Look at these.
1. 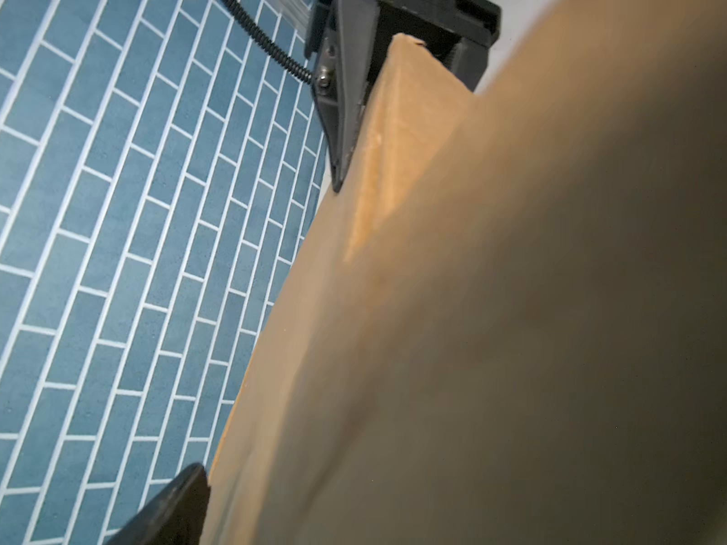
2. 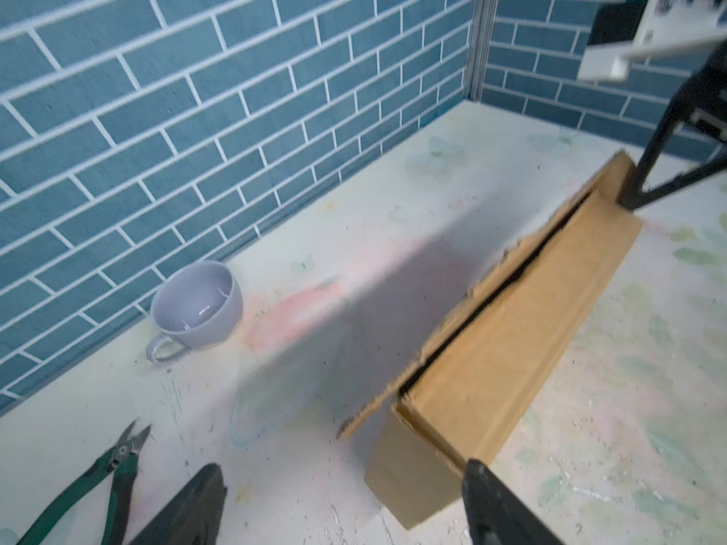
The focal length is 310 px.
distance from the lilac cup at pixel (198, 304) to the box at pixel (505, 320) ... 425 millimeters
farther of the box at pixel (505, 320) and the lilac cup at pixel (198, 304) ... the lilac cup
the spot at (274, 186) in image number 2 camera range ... 593 millimeters
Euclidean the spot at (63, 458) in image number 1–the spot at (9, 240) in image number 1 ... 278 millimeters
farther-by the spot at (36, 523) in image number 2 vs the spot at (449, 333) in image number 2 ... 120 millimeters
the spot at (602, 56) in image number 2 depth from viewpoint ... 271 millimeters
